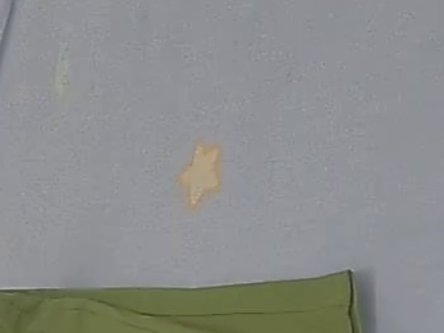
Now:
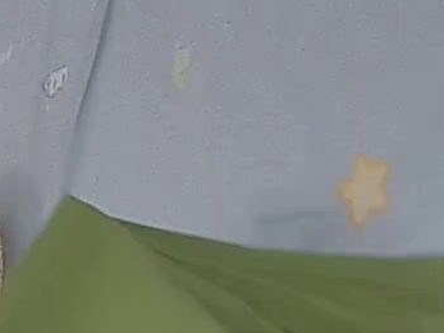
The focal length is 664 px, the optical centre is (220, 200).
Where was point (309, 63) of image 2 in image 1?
[161, 58]
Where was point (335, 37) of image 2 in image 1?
[184, 32]
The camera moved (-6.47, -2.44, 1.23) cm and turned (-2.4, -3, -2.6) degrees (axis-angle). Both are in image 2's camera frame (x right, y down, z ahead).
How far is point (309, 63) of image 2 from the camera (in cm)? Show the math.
In image 1: (161, 58)
Lens distortion: small
Without the rotation = (161, 58) rotated by (2.4, 3, 2.6) degrees = (203, 27)
Shift in x = 203 − 309 = -106 px
Pixels from centre = 203 − 220 = -17 px
Depth = (focal length × move right − pixels from centre × move ahead) / shift = (664 × (-6.47) − (-17) × 1.23) / (-106) = (-4296.08 − (-20.91)) / (-106) = -4275.17 / (-106) = 40.3 cm
